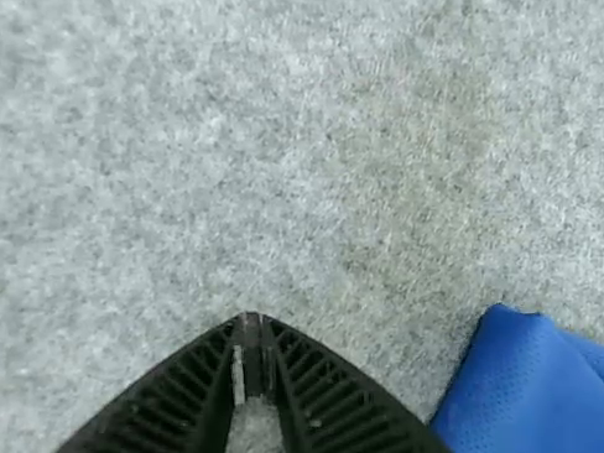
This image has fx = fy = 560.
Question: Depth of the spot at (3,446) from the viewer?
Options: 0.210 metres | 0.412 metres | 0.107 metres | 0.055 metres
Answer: 0.107 metres

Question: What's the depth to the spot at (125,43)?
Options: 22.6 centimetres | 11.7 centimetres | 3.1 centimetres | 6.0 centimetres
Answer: 11.7 centimetres

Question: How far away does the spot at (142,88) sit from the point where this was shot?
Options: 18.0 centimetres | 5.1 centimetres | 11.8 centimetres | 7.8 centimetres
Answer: 11.8 centimetres

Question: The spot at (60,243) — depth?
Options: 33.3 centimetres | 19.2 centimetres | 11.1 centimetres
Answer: 11.1 centimetres

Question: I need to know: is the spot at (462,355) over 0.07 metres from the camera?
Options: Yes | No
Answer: Yes

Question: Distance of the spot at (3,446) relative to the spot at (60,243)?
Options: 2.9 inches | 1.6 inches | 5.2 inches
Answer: 1.6 inches

